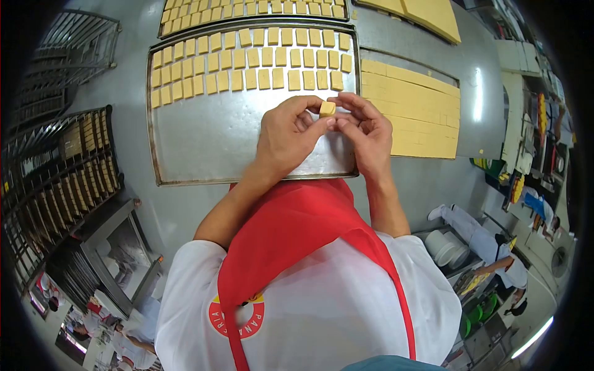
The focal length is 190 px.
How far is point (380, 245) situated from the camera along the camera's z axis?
0.269m

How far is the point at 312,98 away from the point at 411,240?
0.325m

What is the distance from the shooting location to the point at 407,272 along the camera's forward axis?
0.716ft

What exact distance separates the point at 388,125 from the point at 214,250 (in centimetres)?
34.2

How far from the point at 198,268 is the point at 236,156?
8.58 inches

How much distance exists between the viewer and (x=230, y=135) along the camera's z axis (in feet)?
1.120

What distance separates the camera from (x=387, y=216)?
0.327 m

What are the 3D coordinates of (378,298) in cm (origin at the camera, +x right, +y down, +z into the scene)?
(10.0, 12.2, 17.5)

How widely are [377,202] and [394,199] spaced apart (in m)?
0.035

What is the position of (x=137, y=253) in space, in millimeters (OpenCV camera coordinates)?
(-1464, 595, 1312)

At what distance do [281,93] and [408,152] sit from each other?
0.423 meters

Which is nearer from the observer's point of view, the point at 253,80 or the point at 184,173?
the point at 253,80

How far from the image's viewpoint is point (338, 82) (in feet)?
1.007

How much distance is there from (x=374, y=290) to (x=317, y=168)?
25.9cm

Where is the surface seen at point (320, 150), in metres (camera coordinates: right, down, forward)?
(0.059, -0.081, 0.368)

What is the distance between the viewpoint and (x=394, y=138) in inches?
18.78

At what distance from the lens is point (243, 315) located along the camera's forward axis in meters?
0.164

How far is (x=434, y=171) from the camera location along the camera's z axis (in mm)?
1347

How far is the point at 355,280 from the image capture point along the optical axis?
19.6 cm
